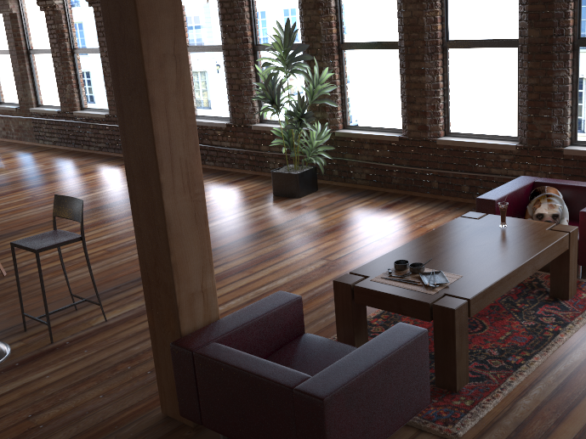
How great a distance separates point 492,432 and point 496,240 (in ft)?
5.50

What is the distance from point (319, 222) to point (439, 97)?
1946 millimetres

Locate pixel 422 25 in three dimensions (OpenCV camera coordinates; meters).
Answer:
(1.39, -2.09, 8.07)

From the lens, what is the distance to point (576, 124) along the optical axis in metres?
7.37

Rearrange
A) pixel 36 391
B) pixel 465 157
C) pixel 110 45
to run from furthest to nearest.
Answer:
pixel 465 157 → pixel 36 391 → pixel 110 45

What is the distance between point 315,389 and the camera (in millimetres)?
3409

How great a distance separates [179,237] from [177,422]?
113 cm

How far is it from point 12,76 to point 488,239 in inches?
467

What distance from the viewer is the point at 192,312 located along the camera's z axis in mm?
4182

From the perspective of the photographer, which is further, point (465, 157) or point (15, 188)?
point (15, 188)

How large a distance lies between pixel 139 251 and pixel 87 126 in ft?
30.8

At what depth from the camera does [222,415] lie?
387 centimetres

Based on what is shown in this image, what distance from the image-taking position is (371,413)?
3613mm

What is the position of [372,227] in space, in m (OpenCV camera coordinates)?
(0.81, 0.08, 7.68)

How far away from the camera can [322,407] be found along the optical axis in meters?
3.33

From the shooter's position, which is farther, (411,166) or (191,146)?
(411,166)

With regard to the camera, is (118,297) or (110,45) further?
(118,297)

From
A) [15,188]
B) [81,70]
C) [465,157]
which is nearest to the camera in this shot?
[465,157]

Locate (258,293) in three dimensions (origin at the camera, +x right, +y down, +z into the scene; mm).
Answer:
(-284, 607, 6202)

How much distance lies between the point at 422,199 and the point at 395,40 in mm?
1846

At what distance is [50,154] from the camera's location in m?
13.2

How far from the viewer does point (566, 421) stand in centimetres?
402

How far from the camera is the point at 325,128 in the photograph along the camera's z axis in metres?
9.14
